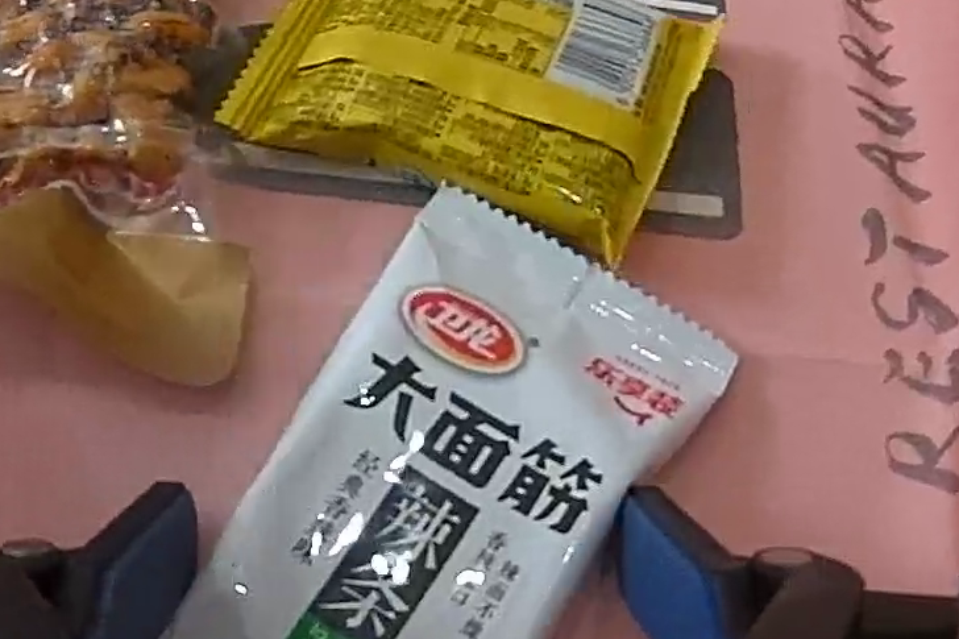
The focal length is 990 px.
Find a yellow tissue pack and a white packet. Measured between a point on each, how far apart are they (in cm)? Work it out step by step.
Yellow tissue pack: at (501, 78), depth ≈ 19.1 cm
White packet: at (376, 602), depth ≈ 13.2 cm
Offset in the image plane ≈ 8.7 cm
Depth offset = 19.1 - 13.2 = 5.9 cm
Total distance = √(offset in the image plane² + depth offset²) = √(8.7² + 5.9²) = 10.5 cm
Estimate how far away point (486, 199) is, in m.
0.181
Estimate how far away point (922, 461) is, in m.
0.166
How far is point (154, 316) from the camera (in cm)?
17.2
